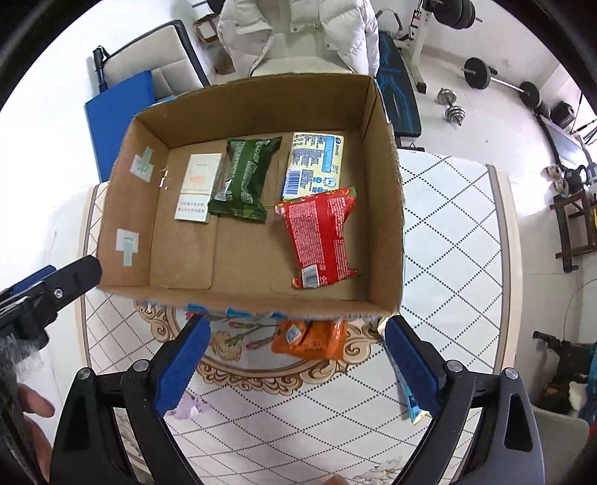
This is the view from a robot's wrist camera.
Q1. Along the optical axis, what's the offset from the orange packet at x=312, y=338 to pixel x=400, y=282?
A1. Just about -6.4 cm.

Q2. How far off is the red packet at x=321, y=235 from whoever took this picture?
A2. I'd estimate 22.1 cm.

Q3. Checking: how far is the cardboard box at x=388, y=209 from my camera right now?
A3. Depth: 19.7 cm.

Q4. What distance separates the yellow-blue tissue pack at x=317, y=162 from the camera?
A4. Close to 24.0 cm.

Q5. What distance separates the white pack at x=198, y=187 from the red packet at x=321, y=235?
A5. Just about 19.0 cm.

